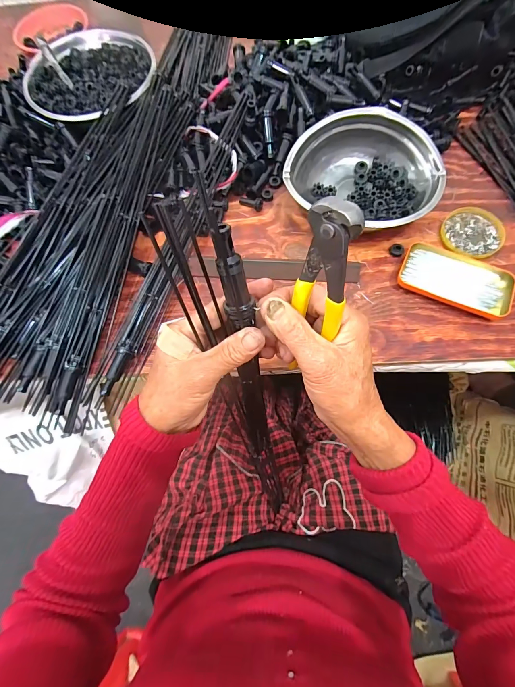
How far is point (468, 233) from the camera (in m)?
0.458
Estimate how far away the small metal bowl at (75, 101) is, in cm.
56.0
